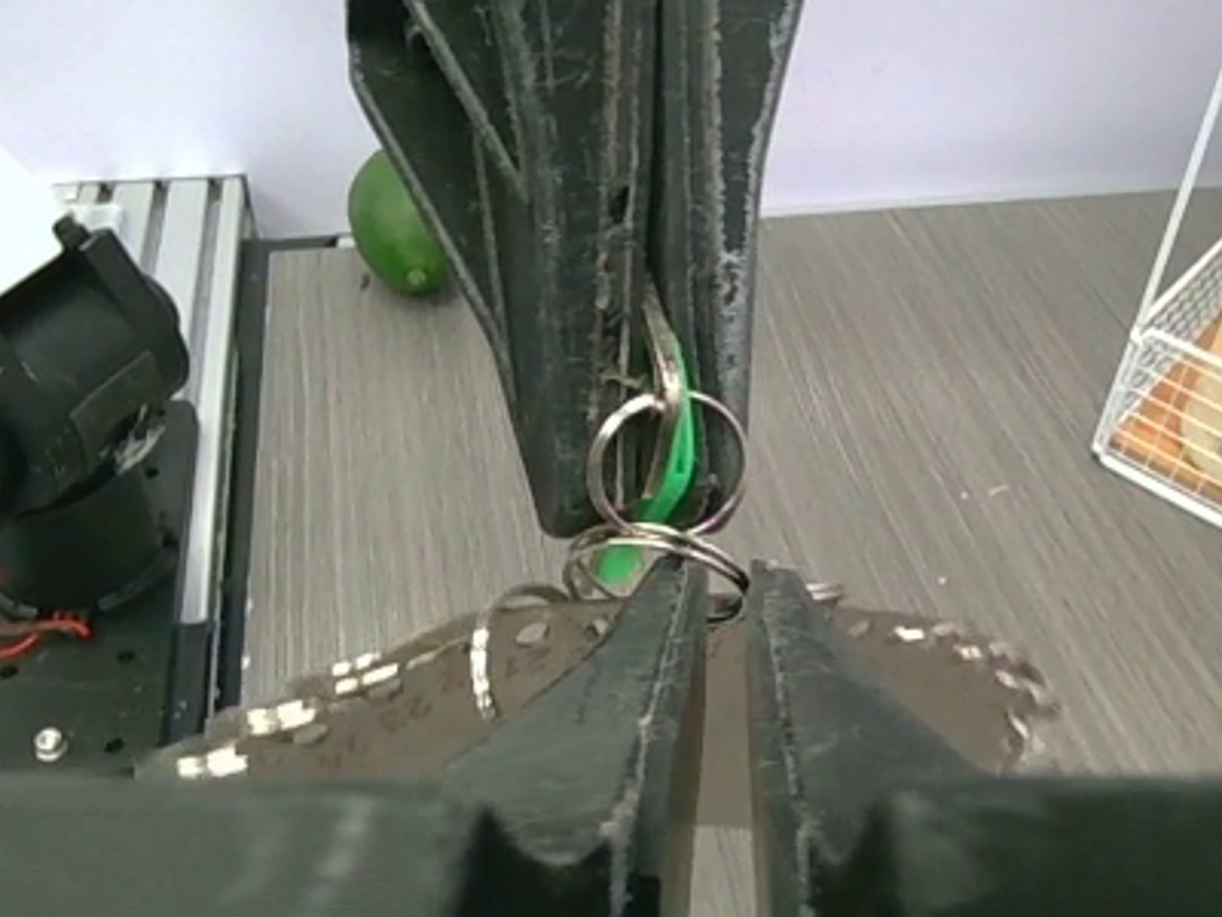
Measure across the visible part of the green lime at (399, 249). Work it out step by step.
Real size ≈ 7.2 cm
Opposite edges: (357, 173), (424, 294)
Size in the image = √((424 - 357)² + (294 - 173)²) = 138 px
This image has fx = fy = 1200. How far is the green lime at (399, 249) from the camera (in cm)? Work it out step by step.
Distance from the camera = focal length · real size / size in the image = 1200 · 7.2 / 138 = 62.6 cm
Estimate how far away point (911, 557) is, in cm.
52.6
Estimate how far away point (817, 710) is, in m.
0.095
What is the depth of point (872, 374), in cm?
61.8
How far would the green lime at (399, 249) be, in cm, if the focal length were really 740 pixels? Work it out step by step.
Distance from the camera = focal length · real size / size in the image = 740 · 7.2 / 138 = 38.6 cm
